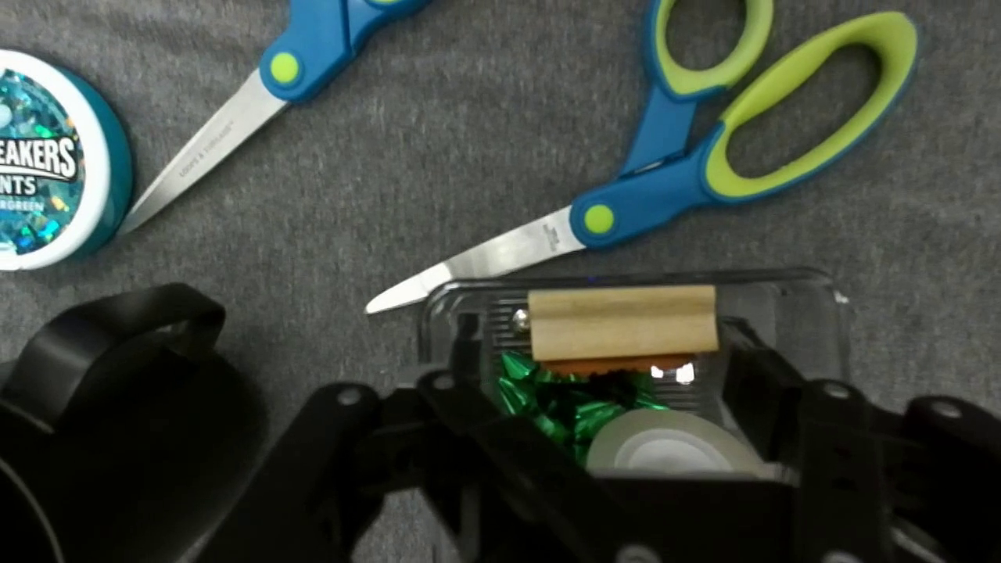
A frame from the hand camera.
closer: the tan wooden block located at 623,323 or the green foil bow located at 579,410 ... The tan wooden block
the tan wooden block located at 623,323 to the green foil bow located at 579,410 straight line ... 2 inches
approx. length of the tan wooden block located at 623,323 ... 2 inches
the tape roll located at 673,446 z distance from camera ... 7 inches
